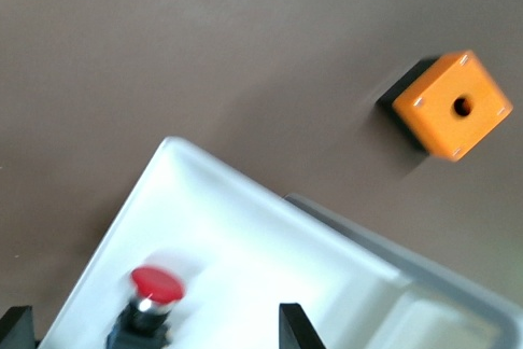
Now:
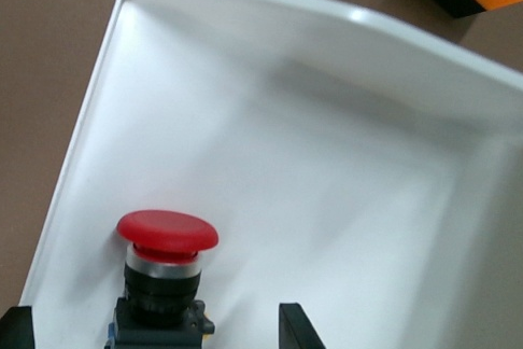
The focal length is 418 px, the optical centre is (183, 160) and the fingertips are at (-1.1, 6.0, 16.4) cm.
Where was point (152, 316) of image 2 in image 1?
[138, 327]
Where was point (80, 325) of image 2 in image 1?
[95, 321]
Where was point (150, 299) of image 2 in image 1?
[139, 319]
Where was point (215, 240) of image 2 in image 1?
[184, 293]
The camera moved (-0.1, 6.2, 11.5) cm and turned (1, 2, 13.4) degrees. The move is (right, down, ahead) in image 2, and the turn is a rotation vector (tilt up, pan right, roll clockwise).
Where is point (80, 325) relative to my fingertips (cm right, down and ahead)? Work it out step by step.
In image 1: (95, 321)
Lens distortion: small
Corrected for the turn = (95, 321) rotated by (-1, -2, -13.4) degrees = (120, 348)
Parallax in x = 120 - 80 = 40 px
Pixels from centre = 120 - 183 = -63 px
Depth = (focal length * move right - pixels from centre * move ahead) / parallax = (418 * (-0.1) - (-63) * 11.5) / 40 = (-41.8 - (-724.5)) / 40 = 682.7 / 40 = 17.1 cm
Right of the camera = (x - centre x) * depth / focal length = (80 - 183) * 17.1 / 418 = -4.2 cm
Down from the camera = (y - centre y) * depth / focal length = (325 - 160) * 17.1 / 418 = 6.8 cm
From the fingertips = (right, down, depth) - fingertips = (-4.2, 6.8, 17.1) - (-1.1, 6.0, 16.4) = (-3.1, 0.8, 0.7) cm
If I closed now, would that point be between the fingertips? maybe
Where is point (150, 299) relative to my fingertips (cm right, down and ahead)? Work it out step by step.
In image 1: (139, 319)
Lens distortion: small, but the parallax is too slight for a reliable depth
Estimated depth ~ 14.6 cm
Right of the camera = (x - centre x) * depth / focal length = (150 - 183) * 14.6 / 418 = -1.2 cm
Down from the camera = (y - centre y) * depth / focal length = (299 - 160) * 14.6 / 418 = 4.9 cm
From the fingertips = (right, down, depth) - fingertips = (-1.2, 4.9, 14.6) - (-1.1, 6.0, 16.4) = (-0.1, -1.1, -1.8) cm
If I closed now, would that point be between the fingertips? maybe
